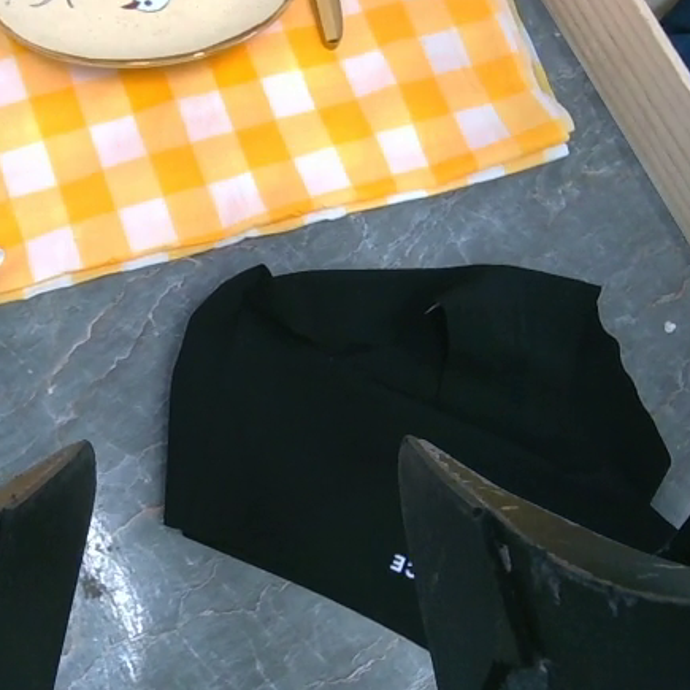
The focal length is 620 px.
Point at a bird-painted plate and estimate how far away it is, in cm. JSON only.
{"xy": [108, 30], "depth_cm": 33.5}
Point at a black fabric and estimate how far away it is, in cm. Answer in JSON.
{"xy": [305, 371], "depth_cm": 32.7}
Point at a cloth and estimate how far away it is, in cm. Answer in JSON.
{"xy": [94, 173], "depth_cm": 32.9}
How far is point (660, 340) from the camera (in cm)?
35.7
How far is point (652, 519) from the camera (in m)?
0.332
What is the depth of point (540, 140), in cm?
35.3
